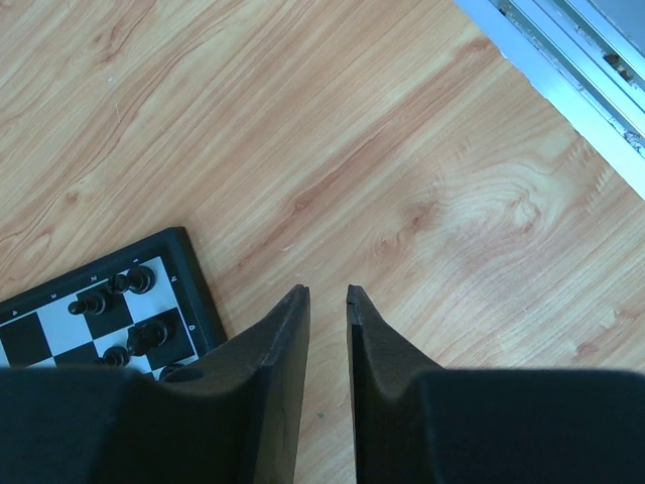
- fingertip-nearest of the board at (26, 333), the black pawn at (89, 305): the black pawn
